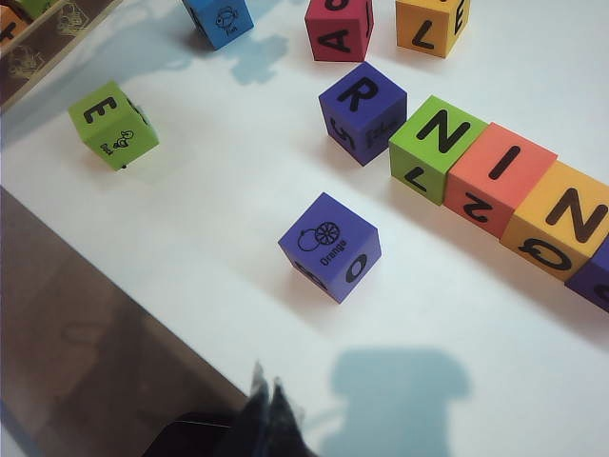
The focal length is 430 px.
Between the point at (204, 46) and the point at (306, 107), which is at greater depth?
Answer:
The point at (204, 46).
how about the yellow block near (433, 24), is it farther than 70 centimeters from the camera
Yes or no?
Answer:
No.
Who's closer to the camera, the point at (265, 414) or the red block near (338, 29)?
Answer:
The point at (265, 414).
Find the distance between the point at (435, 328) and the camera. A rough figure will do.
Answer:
32 centimeters.
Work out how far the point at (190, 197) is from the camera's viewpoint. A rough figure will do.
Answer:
41 centimeters.
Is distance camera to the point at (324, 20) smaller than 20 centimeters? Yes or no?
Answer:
No.
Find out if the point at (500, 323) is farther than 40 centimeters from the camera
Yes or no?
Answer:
No.
